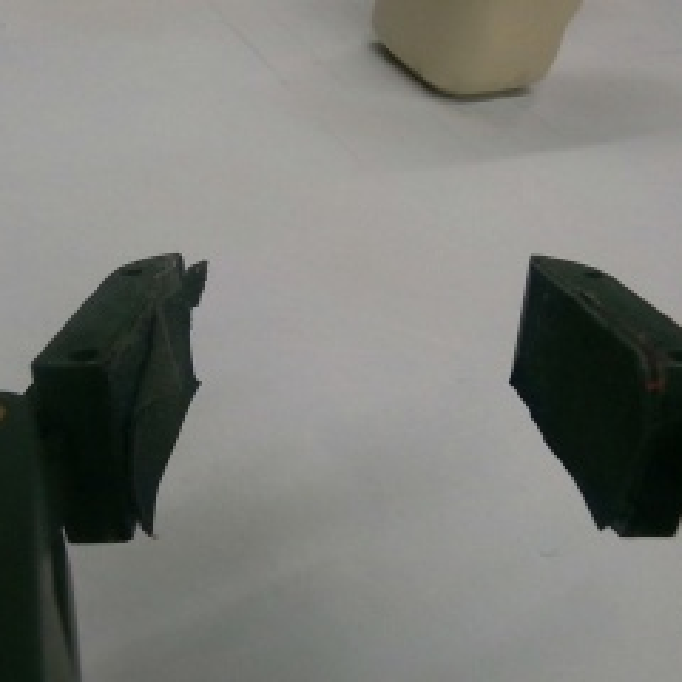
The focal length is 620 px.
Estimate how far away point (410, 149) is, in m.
0.273
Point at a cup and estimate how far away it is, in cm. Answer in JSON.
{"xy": [475, 44], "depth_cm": 28.7}
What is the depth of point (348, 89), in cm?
30.0
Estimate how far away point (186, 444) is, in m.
0.154
